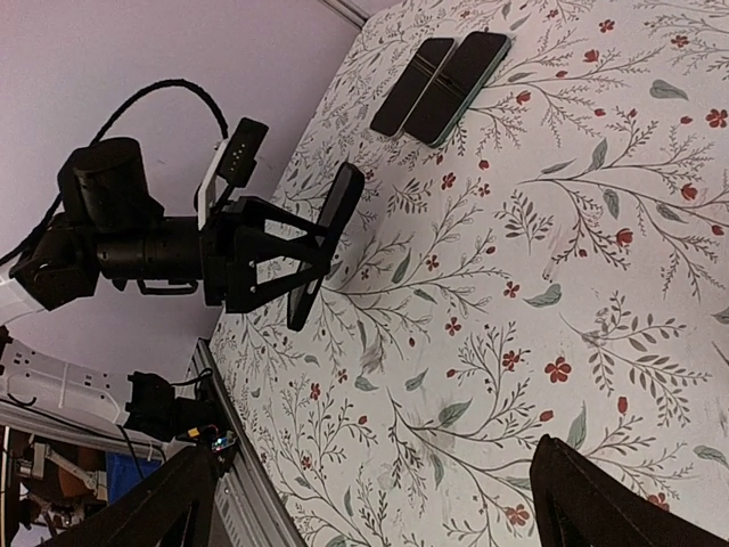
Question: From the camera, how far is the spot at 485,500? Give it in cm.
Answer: Around 21.8 cm

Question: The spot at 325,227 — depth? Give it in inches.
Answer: Around 14.7 in

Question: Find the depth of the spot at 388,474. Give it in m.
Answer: Around 0.286 m

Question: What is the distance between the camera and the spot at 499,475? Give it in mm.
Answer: Around 219 mm

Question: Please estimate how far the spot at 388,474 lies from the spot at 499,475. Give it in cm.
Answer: Around 10.1 cm

